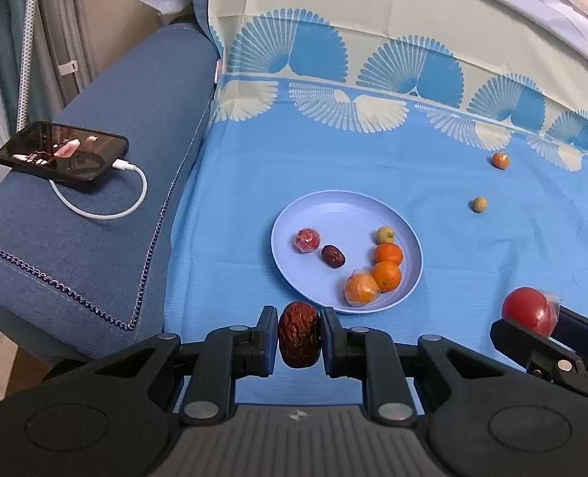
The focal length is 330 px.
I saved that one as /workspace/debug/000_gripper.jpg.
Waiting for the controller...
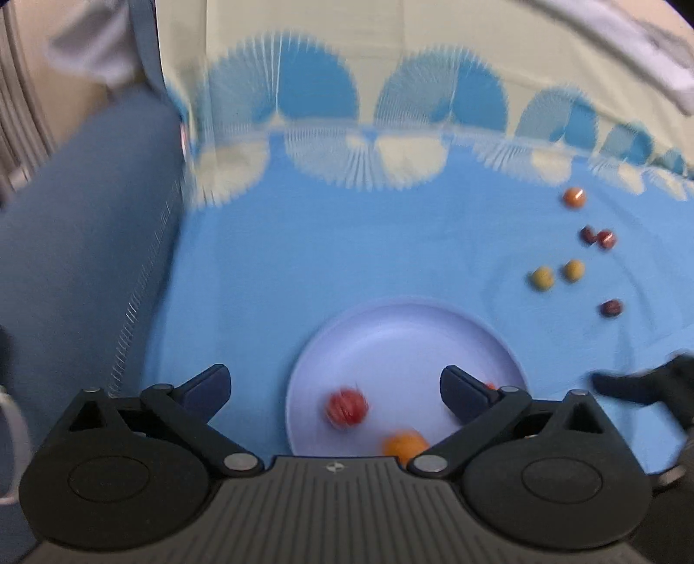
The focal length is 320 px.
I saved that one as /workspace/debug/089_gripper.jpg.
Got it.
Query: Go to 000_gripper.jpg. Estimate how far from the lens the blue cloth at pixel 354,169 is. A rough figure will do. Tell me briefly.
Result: Around 56 cm.
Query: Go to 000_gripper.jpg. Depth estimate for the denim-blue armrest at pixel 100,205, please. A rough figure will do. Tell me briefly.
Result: Close to 27 cm.
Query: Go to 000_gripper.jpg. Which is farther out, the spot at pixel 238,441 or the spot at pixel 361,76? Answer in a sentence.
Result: That would be the spot at pixel 361,76.
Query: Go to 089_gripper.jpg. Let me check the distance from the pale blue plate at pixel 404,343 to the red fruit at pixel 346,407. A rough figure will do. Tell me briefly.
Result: About 8 cm, straight-line.
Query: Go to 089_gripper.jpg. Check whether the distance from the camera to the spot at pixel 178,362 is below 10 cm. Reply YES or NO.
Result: NO
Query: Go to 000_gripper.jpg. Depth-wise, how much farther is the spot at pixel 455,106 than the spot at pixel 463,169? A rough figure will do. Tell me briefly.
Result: Around 13 cm deeper.
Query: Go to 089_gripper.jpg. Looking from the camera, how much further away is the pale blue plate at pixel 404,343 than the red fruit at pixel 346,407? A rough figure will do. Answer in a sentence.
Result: It's 5 cm farther away.
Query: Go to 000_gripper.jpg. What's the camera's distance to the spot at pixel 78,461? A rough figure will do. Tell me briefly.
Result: Around 4 cm.
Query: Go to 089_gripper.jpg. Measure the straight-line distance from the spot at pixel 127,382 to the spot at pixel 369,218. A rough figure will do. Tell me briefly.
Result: Looks like 33 cm.
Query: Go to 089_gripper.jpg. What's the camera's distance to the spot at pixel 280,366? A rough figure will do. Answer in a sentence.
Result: It's about 27 cm away.
